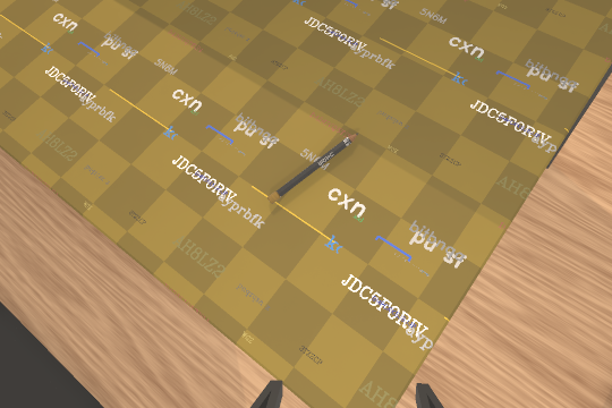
How far would the fingers have to move in a straight line to touch the pencil at pixel (311, 169)?
26.1 cm

Is the surface at (365, 41) at a distance of less than 90 cm from the tips of the gripper fingers? Reply YES or NO.
YES

Quick one: is the surface at (103, 212) leftward of the tool tip? Reply YES or NO.
YES

